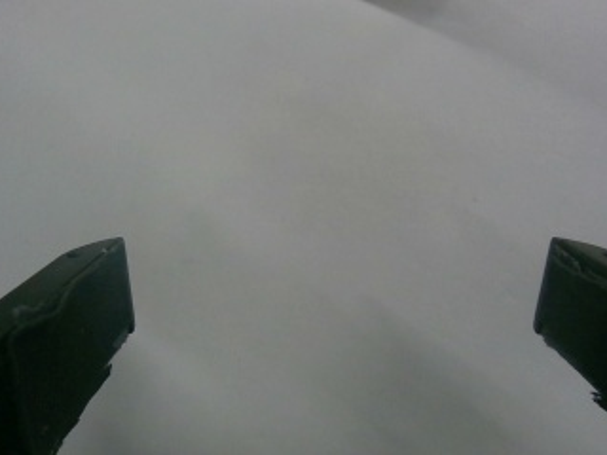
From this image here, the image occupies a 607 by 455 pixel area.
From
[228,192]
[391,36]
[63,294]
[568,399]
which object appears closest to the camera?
[63,294]

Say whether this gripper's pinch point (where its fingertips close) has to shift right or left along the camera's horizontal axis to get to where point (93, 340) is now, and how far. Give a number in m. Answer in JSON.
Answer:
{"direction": "left", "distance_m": 0.044}

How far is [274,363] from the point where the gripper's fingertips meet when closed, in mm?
47

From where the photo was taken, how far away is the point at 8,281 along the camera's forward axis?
147 mm

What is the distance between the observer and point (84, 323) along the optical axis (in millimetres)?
70

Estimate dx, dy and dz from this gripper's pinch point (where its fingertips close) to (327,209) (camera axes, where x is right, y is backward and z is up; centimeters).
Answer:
(0.2, -4.6, 1.3)

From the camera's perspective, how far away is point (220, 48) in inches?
7.80

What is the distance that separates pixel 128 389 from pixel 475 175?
14.8cm

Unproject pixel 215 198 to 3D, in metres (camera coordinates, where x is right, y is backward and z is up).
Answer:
(-0.034, -0.160, 0.011)

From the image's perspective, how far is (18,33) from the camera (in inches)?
8.05

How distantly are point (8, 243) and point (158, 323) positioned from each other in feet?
0.228

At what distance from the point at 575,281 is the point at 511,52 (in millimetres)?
158

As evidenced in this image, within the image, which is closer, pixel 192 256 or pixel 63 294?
pixel 63 294

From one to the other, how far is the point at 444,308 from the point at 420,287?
11mm

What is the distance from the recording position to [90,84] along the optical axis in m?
0.189

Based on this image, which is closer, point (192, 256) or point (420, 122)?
point (192, 256)

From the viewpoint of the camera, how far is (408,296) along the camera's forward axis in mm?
144

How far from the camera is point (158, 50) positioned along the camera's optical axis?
0.199m

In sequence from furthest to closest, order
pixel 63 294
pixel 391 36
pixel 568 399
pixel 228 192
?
pixel 391 36 > pixel 228 192 > pixel 568 399 > pixel 63 294

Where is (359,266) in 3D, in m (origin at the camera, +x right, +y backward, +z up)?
(0.020, -0.149, -0.014)

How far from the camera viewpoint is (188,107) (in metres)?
0.182

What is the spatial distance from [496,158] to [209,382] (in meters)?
0.138

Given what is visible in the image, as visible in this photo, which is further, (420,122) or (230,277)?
(420,122)

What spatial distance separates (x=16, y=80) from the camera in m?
0.190

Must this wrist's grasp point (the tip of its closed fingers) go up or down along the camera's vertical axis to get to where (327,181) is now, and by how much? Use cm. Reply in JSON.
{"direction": "up", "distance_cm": 2.5}

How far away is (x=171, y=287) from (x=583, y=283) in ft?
0.396

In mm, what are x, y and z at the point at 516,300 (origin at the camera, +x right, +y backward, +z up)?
(74, -143, -25)
